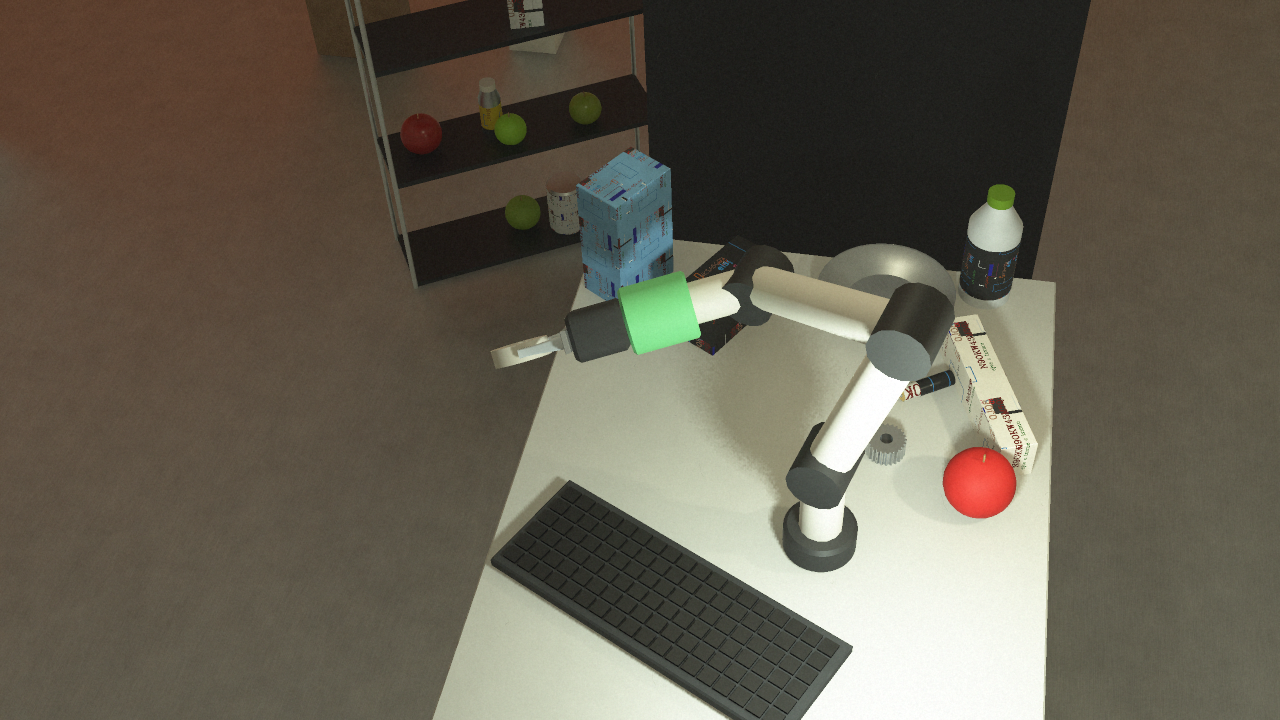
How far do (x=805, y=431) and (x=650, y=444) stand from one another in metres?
0.174

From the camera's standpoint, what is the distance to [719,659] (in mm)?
1435

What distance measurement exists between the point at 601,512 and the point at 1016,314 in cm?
57.2

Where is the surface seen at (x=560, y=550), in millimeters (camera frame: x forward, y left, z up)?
(1531, 82, -197)

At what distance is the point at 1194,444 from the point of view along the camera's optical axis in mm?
2563

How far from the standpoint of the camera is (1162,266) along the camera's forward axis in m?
2.870

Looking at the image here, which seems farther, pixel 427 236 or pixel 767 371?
pixel 427 236

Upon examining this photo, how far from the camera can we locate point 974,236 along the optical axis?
1.707m

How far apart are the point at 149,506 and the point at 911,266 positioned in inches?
56.91

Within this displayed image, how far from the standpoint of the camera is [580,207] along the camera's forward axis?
5.658 feet

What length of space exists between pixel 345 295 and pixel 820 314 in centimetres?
170.2

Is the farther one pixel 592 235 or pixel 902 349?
pixel 592 235

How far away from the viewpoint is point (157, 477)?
2.601m

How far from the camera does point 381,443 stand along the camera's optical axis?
103.77 inches

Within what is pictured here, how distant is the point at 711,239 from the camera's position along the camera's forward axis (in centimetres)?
234.9

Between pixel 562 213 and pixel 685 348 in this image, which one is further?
pixel 562 213

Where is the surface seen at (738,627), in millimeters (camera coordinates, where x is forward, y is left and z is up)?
(1459, -97, -264)
